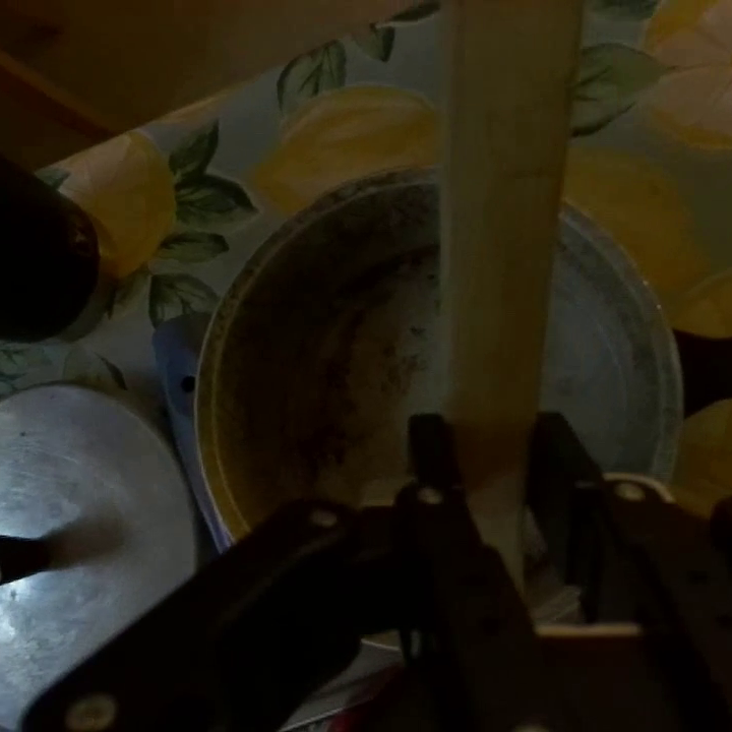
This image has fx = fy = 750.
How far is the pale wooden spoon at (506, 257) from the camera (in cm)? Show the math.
Real span ~ 2.0 cm
Edge pixels: (443, 256), (554, 259)
Span in the image = sqrt((554 - 443)**2 + (259 - 256)**2) = 111 px
Distance = focal length * real span / span in the image = 750 * 2.0 / 111 = 13.5 cm
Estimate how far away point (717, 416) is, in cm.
27.5
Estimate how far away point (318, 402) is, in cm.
32.2
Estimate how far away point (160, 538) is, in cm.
31.5
